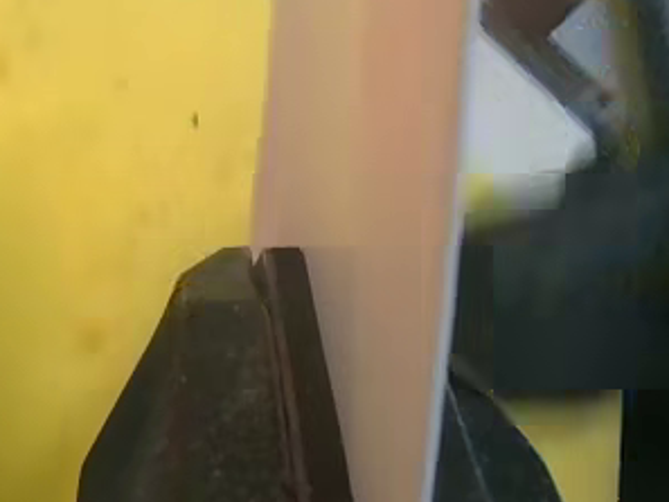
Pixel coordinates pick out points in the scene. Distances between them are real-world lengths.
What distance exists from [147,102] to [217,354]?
20.8cm

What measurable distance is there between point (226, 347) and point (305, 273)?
0.036 feet

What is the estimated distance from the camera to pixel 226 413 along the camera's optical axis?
6.4 centimetres

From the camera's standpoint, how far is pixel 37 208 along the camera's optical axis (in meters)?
0.207

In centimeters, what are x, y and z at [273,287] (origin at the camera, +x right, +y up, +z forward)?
(-0.5, -0.3, 7.7)

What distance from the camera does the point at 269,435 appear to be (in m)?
0.064

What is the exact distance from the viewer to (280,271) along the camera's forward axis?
7.8 centimetres

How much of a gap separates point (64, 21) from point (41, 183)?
73 mm

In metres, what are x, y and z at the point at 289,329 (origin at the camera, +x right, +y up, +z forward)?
(-0.004, -0.006, 0.071)

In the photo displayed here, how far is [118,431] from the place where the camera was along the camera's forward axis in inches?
2.64

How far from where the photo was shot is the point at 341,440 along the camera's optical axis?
0.064 metres

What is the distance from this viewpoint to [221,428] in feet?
0.208

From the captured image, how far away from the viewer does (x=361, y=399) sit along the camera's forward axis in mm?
62

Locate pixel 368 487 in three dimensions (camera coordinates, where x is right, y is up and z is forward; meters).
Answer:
(0.002, -0.016, 0.060)

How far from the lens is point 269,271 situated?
0.080 meters
